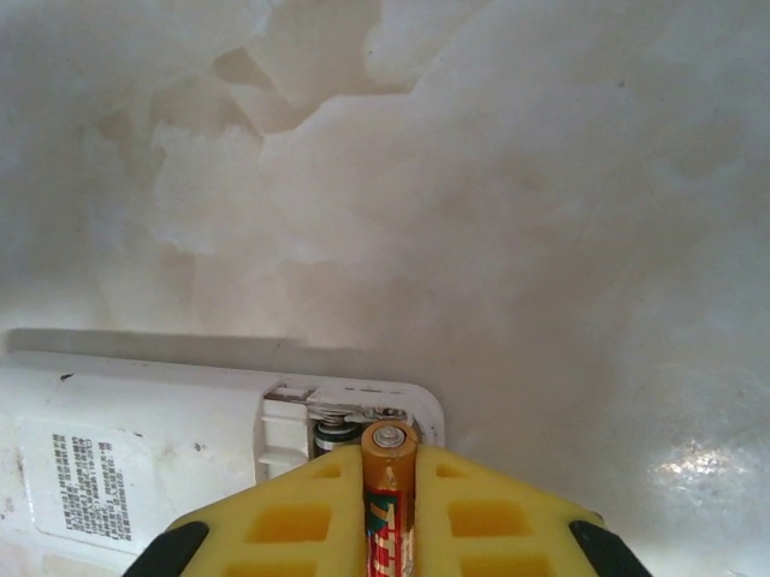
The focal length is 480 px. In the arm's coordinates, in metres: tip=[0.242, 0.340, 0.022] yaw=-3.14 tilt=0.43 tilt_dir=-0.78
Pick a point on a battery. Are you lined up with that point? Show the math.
Battery: pixel (389, 441)
Spot straight below the gripper: (388, 472)
Offset right in the picture ≈ 0.001 m
Offset up in the picture ≈ 0.009 m
Picture right, in the arm's axes = (cos(yaw), sin(yaw)) = (cos(-3.14), sin(-3.14)) = (-1.000, -0.002)
Picture up, in the arm's axes = (-sin(yaw), cos(yaw)) = (0.002, -1.000)
Move = offset right × picture right + offset up × picture up = 0.001 × (-1.000, -0.002) + 0.009 × (0.002, -1.000) = (-0.001, -0.009) m
Goal = tip + move = (0.242, 0.340) + (-0.001, -0.009) = (0.241, 0.331) m
Distance to move = √((-0.001)² + (-0.009)²) = 0.009 m
Lined up (within 0.02 m)? 0.009 < 0.02, so yes
